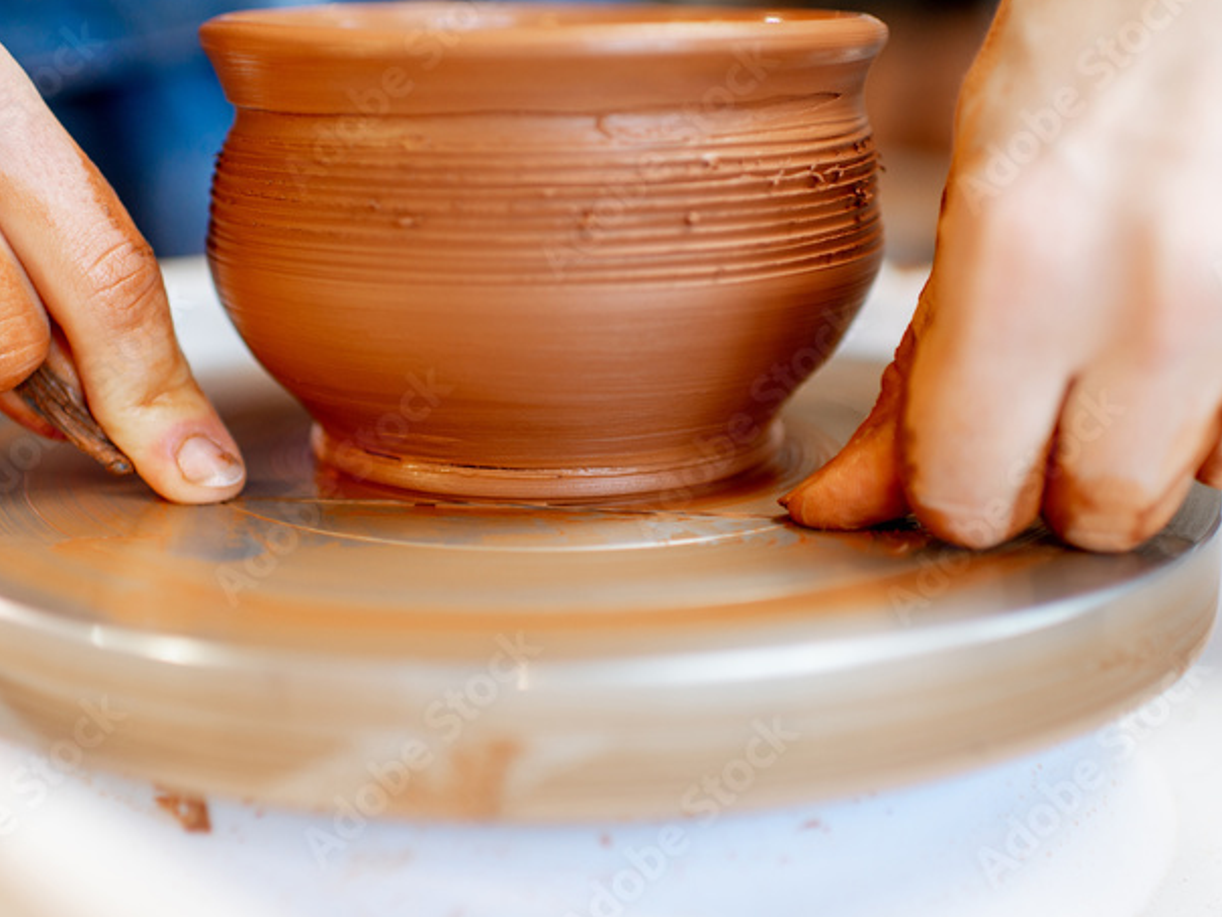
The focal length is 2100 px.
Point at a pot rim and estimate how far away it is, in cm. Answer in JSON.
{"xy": [529, 55], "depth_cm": 38.2}
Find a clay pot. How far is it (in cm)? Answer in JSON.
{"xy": [543, 235], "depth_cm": 39.8}
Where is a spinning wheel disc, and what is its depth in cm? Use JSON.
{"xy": [510, 632], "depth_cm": 35.7}
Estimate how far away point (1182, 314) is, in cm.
35.6
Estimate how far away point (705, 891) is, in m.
0.387
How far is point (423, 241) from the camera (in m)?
0.403
